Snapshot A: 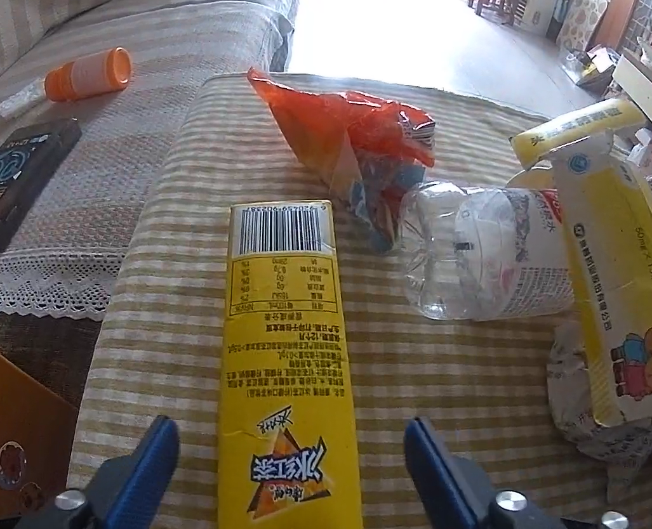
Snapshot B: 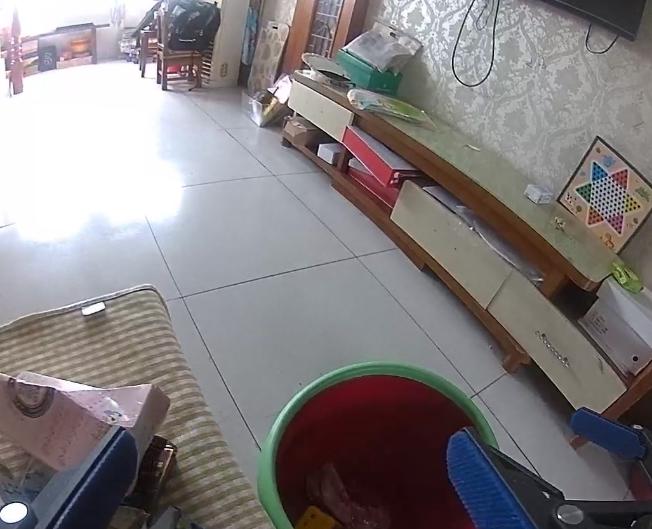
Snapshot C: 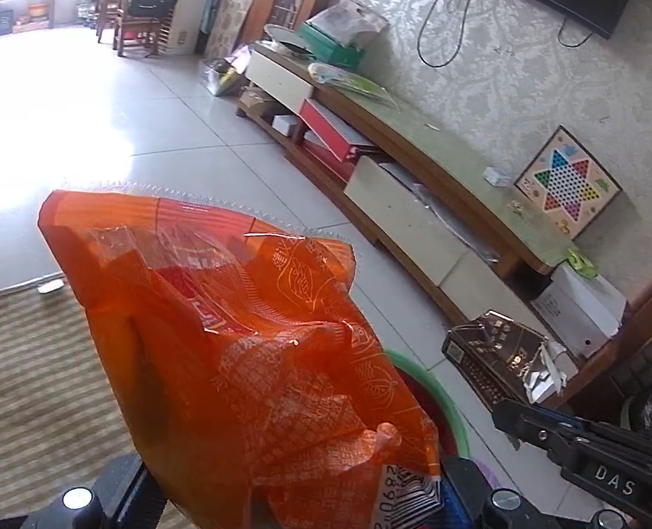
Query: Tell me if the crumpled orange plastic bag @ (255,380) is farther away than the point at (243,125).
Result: No.
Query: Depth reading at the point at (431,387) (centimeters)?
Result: Approx. 40.4 centimetres.
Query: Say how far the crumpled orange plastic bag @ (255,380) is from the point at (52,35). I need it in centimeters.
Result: Approx. 410.8 centimetres.
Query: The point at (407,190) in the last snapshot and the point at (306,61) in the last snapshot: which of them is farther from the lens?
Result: The point at (306,61) in the last snapshot.
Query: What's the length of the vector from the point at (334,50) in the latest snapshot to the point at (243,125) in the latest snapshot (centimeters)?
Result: Approx. 57.5 centimetres.
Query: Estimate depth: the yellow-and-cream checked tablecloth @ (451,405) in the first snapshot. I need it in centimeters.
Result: Approx. 16.2 centimetres.
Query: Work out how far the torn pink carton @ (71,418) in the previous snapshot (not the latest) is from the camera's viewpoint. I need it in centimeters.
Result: Approx. 18.2 centimetres.
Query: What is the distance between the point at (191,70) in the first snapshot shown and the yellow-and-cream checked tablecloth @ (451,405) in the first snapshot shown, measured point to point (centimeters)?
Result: Approx. 49.9 centimetres.
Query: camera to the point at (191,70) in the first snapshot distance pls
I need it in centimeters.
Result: Approx. 45.8 centimetres.
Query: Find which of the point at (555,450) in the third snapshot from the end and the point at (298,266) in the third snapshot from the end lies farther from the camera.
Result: The point at (555,450) in the third snapshot from the end.
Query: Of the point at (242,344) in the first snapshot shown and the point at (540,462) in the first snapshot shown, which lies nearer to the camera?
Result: The point at (242,344) in the first snapshot shown.
